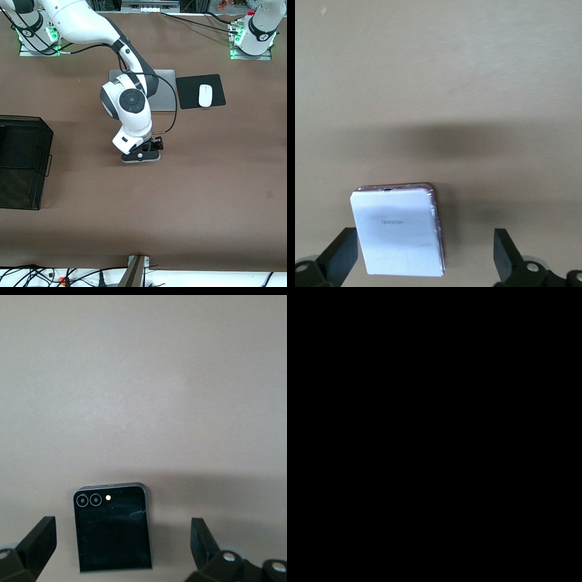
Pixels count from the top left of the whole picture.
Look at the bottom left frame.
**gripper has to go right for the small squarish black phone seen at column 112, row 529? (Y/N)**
N.

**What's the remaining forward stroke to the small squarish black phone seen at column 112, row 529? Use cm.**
5.7

